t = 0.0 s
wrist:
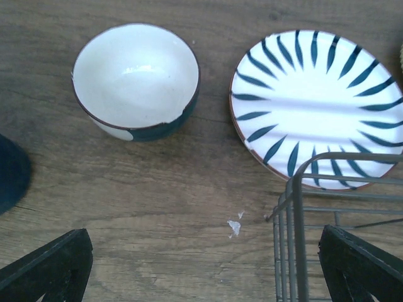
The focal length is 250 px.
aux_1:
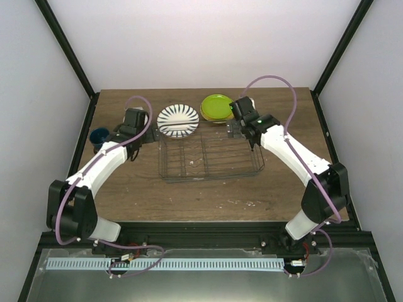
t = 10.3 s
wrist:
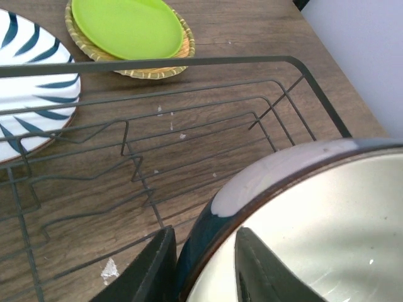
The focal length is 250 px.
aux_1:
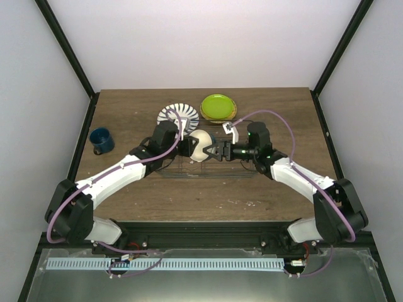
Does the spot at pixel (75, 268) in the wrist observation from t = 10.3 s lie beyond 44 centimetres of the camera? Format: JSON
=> {"result": false}
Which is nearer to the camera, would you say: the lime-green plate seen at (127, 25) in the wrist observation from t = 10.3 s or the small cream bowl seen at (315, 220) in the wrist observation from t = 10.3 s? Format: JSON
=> {"result": "small cream bowl"}
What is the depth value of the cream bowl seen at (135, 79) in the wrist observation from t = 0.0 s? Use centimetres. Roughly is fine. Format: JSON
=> {"result_cm": 27}
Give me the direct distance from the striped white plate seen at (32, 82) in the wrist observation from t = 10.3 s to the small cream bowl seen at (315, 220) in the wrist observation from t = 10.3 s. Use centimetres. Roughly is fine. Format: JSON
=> {"result_cm": 31}
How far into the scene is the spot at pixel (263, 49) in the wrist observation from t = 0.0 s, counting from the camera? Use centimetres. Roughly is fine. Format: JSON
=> {"result_cm": 30}
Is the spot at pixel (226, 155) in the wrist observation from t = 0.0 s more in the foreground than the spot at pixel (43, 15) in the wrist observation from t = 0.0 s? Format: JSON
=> {"result": true}
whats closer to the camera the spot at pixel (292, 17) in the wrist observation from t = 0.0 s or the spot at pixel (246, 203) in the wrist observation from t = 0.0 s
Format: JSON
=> {"result": "spot at pixel (246, 203) in the wrist observation from t = 0.0 s"}
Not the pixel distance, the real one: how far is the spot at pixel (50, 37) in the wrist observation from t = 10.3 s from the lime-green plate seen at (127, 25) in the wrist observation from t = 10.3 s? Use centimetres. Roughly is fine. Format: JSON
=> {"result_cm": 10}
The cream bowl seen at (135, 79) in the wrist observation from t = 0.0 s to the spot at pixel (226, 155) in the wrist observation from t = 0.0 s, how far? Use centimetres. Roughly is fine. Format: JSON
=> {"result_cm": 13}
